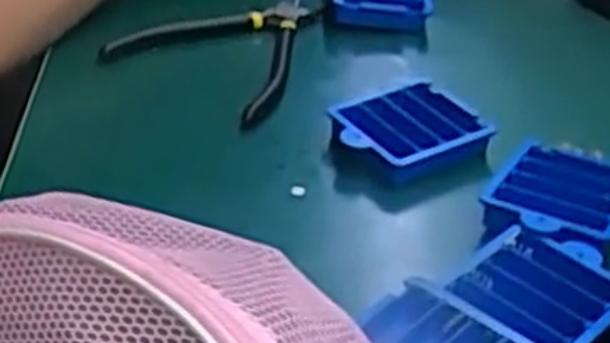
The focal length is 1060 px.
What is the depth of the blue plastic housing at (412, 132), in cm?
57.7
